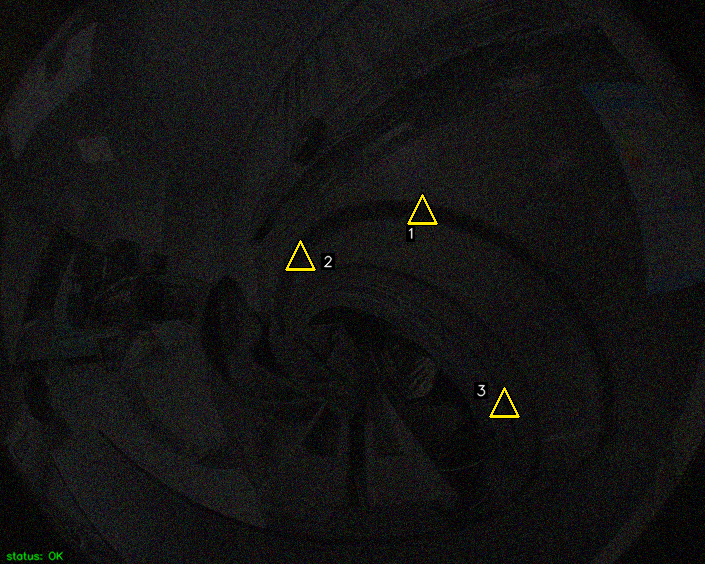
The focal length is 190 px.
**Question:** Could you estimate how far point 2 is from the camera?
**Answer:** 25.7 centimetres

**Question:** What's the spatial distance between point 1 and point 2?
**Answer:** 18.3 centimetres

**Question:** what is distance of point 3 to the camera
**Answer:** 9.2 centimetres

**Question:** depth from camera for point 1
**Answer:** 12.0 centimetres

